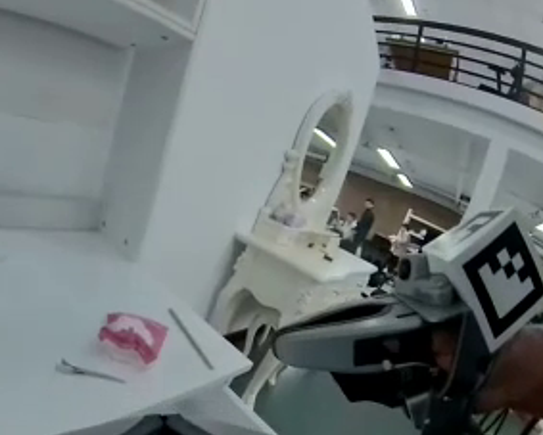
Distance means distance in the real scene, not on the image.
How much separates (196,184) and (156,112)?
0.442m

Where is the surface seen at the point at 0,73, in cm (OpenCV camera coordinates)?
(-53.2, -35.3, 42.9)

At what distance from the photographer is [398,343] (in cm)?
19.2

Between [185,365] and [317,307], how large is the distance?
3.204 feet

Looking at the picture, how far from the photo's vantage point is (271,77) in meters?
1.186

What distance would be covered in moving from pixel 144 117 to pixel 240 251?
0.905 metres

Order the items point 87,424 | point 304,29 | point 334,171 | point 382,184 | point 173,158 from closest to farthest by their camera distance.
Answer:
1. point 87,424
2. point 173,158
3. point 304,29
4. point 334,171
5. point 382,184

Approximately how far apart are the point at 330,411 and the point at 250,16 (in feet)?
6.567

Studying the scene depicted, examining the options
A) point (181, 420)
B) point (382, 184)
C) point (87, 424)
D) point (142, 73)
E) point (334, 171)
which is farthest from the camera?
point (382, 184)

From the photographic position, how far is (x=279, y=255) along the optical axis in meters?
1.262

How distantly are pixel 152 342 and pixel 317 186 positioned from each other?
5.597 ft

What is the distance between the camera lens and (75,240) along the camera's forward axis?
594mm

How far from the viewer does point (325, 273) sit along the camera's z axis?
1254mm

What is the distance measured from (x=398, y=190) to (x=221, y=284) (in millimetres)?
5438

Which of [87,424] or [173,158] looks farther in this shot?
[173,158]

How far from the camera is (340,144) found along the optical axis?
6.158 ft

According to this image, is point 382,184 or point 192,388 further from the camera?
point 382,184

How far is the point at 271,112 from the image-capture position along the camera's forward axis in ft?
4.123

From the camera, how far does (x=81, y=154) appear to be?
64.2 cm

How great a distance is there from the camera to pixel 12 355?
21.5cm

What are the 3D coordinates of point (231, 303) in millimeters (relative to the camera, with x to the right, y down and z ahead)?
(-189, 436, 1439)

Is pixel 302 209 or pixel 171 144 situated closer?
pixel 171 144

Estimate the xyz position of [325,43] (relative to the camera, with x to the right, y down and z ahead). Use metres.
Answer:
(0.300, -0.840, 1.427)
